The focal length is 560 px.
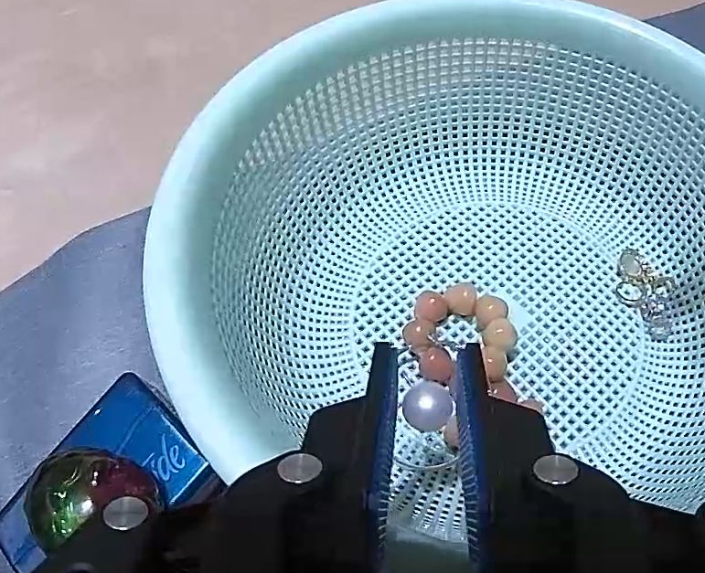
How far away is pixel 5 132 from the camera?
300mm

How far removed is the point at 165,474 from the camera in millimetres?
172

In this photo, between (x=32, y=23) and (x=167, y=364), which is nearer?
(x=167, y=364)

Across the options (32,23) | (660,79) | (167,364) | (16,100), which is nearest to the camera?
(167,364)

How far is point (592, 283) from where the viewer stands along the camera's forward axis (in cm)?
20.7

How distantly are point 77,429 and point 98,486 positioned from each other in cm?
3.8

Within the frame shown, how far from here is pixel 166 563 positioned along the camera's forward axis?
69mm

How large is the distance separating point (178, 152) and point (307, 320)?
0.251ft

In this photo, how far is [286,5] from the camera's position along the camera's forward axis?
0.33 m

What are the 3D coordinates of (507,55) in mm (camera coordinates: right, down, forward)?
(60, -91, 202)

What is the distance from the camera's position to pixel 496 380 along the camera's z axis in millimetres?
185

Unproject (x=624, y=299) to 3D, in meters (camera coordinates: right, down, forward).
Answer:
(0.104, 0.007, 0.199)

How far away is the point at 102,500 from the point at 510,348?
0.469 feet

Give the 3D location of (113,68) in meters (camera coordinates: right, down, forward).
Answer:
(-0.156, -0.132, 0.315)

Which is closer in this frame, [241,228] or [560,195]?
[241,228]

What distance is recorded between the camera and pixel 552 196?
0.23m

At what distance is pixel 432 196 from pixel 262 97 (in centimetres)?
8.8

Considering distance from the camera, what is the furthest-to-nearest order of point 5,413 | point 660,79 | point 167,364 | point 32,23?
point 32,23 → point 5,413 → point 660,79 → point 167,364

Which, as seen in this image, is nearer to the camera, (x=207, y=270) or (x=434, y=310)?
(x=207, y=270)

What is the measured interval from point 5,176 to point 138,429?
195 mm

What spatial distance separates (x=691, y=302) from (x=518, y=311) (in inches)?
2.63

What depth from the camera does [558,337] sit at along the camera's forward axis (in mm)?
197

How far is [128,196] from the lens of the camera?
0.837 ft
